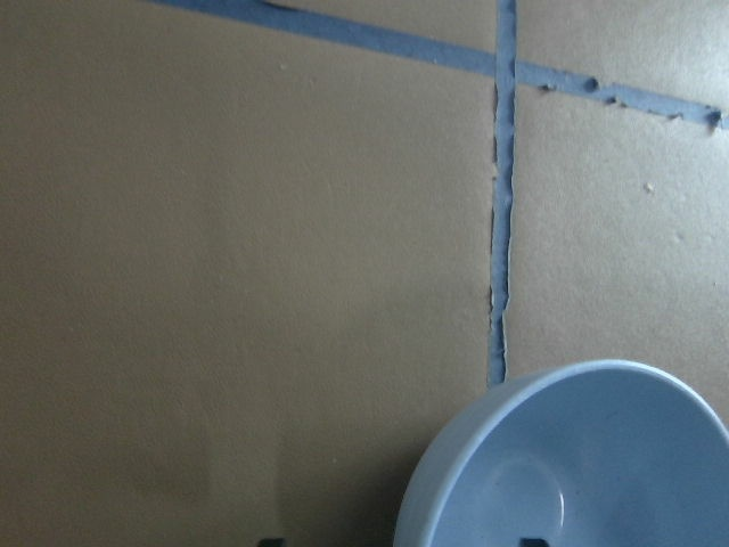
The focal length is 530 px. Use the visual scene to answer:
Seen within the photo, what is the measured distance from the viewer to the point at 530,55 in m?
0.230

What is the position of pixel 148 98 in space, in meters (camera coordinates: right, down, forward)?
(-0.072, -0.059, 0.176)

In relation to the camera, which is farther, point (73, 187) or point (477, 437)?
point (73, 187)

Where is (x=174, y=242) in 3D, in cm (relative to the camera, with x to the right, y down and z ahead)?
(-6.3, -1.1, 17.7)

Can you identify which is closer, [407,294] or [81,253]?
[81,253]

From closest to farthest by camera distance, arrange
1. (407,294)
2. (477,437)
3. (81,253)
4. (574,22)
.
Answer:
(477,437), (81,253), (407,294), (574,22)

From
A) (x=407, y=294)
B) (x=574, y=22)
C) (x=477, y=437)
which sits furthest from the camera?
(x=574, y=22)

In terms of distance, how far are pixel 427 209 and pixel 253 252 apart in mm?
70

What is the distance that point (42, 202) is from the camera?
0.164m

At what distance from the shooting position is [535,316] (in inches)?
8.82

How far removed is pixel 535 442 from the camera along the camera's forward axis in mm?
206

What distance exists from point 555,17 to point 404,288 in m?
0.142

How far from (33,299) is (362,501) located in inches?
5.12

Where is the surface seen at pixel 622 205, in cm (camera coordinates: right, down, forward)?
(11.8, -3.3, 24.3)

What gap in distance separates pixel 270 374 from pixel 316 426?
2.5 centimetres

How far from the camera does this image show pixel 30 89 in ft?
0.540

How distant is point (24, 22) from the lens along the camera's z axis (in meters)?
0.165

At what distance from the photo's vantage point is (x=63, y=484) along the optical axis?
162 millimetres

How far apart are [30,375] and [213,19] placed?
0.132m

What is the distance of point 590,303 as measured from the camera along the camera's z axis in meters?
0.234

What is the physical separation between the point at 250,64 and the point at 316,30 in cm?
2.9

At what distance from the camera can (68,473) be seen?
16.3 centimetres
